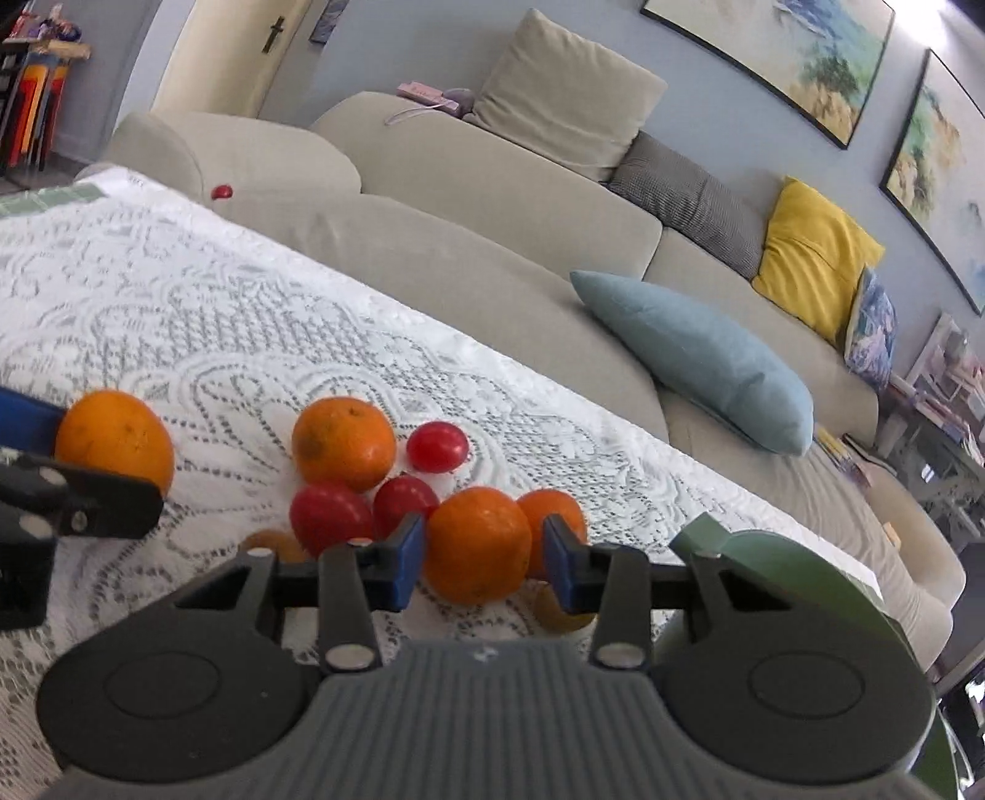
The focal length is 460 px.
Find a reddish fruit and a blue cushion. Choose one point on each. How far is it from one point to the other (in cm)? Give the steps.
Reddish fruit: at (439, 445), depth ≈ 23.8 cm
Blue cushion: at (692, 348), depth ≈ 62.5 cm
Gap across the image ≈ 34.5 cm
Depth gap = 62.5 − 23.8 = 38.7 cm
Total distance = √(gap across the image² + depth gap²) = √(34.5² + 38.7²) = 51.8 cm
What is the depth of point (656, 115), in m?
1.087
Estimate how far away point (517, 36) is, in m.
0.967
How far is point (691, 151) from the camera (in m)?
1.114
